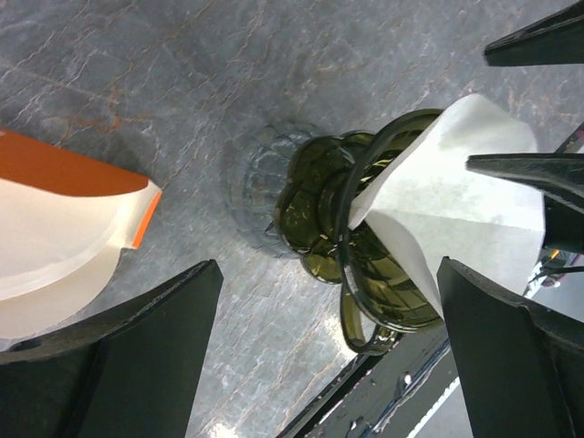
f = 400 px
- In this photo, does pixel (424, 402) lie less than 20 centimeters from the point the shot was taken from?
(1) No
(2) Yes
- (1)
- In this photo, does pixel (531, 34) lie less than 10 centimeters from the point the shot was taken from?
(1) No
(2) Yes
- (1)
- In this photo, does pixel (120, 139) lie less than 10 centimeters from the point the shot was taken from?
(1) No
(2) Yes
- (1)
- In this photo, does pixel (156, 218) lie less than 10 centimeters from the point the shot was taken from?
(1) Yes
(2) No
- (2)
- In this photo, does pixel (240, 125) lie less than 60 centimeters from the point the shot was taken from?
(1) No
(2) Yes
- (2)
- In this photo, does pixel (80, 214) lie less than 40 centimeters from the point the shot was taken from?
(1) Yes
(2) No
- (1)
